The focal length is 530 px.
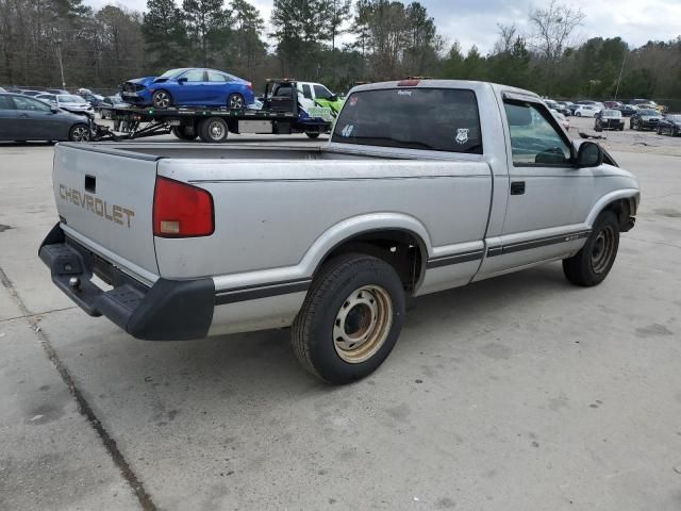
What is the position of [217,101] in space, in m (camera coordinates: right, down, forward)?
(-4.20, -5.26, 18.05)

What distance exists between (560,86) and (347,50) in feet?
110

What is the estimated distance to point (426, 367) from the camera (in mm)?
3355

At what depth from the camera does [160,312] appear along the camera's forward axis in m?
2.27

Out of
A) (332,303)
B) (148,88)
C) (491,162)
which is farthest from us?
(148,88)

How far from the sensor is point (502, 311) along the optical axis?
4355 millimetres

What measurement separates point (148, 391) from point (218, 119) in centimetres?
1494

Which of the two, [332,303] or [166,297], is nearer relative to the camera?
[166,297]

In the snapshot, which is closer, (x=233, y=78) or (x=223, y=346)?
(x=223, y=346)

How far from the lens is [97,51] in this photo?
7800cm

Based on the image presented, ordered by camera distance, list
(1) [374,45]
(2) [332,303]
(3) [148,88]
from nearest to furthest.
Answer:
(2) [332,303]
(3) [148,88]
(1) [374,45]

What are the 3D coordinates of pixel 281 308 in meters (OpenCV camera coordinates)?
(-0.29, 0.26, 2.60)

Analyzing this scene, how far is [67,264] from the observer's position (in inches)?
123

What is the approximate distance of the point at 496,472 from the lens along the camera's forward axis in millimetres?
2402

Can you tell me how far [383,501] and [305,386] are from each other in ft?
3.31

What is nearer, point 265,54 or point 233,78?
point 233,78

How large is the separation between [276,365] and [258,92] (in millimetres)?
66455

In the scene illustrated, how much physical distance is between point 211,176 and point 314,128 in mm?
18945

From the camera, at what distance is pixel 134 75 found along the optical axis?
75.8 m

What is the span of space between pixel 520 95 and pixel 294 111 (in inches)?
631

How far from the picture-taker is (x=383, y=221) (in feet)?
9.33

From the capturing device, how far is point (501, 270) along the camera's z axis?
12.8 ft

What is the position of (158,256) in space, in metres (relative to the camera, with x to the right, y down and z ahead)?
(-0.80, 0.00, 2.31)
